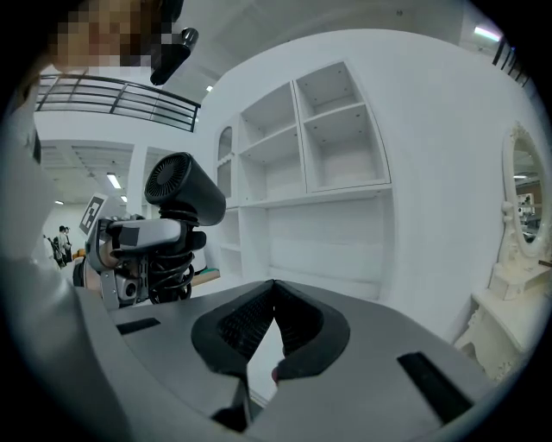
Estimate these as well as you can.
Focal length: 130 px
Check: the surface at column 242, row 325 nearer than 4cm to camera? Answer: No
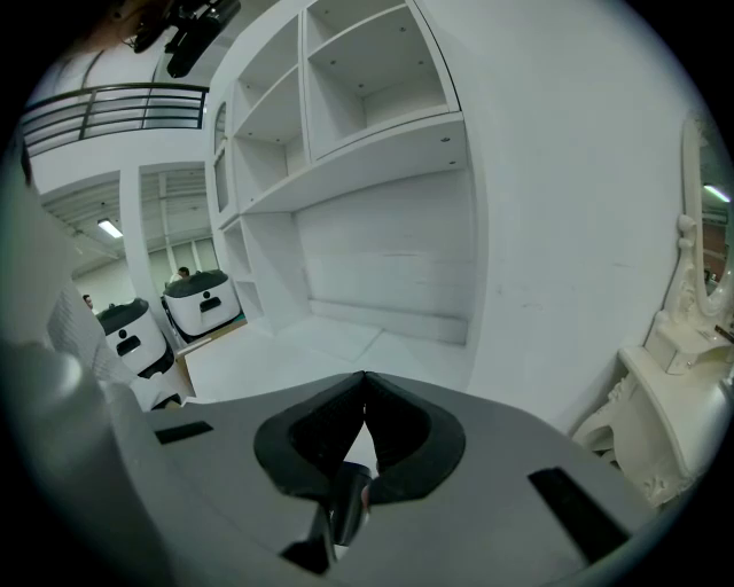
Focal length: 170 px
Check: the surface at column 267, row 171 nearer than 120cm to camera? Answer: Yes
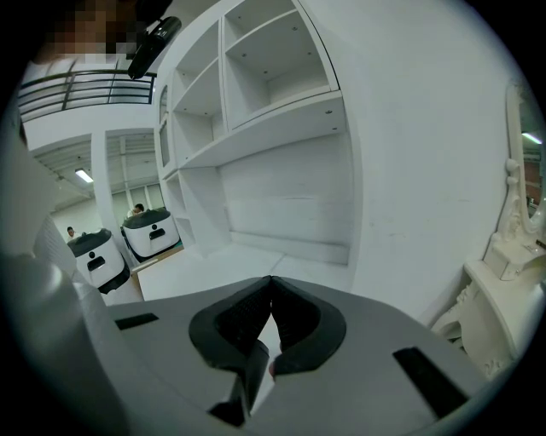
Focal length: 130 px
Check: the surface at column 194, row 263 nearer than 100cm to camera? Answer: Yes
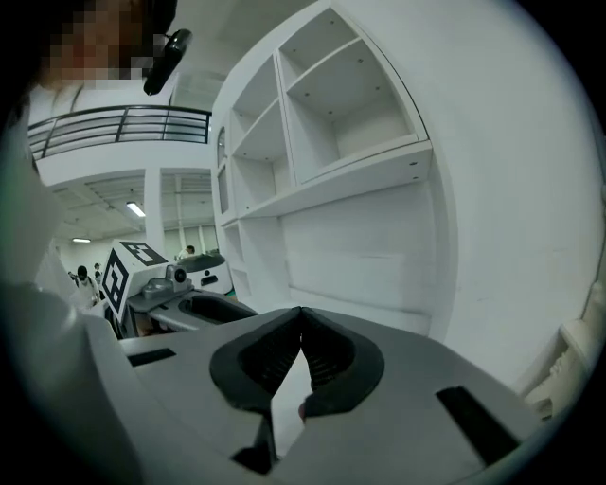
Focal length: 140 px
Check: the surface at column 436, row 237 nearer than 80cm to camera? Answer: Yes
